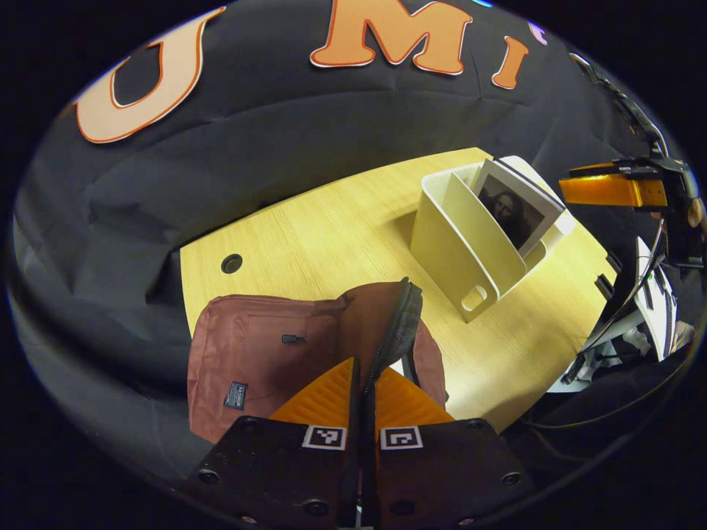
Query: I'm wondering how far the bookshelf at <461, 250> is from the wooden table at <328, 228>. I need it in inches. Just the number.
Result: 12.3
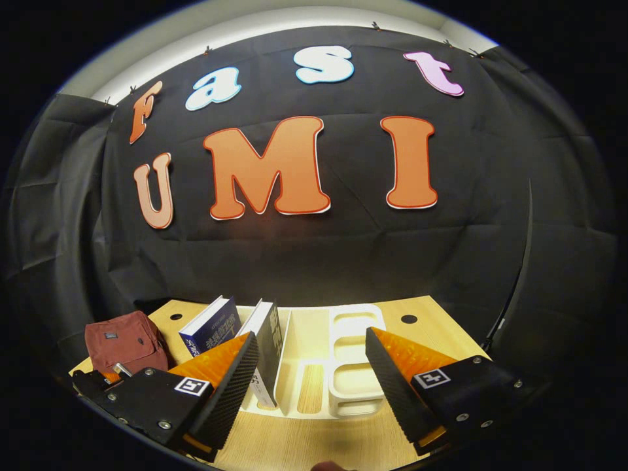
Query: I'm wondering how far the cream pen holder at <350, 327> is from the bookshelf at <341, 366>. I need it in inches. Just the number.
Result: 3.8
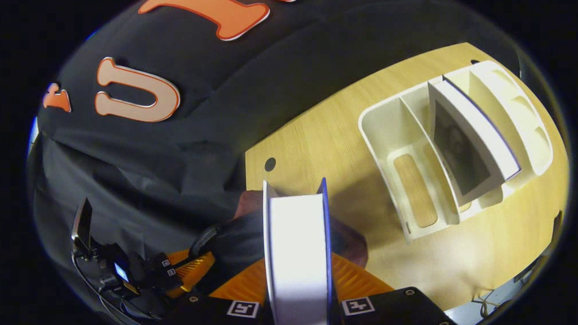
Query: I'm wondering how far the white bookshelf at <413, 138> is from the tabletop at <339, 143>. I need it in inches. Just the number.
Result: 8.3
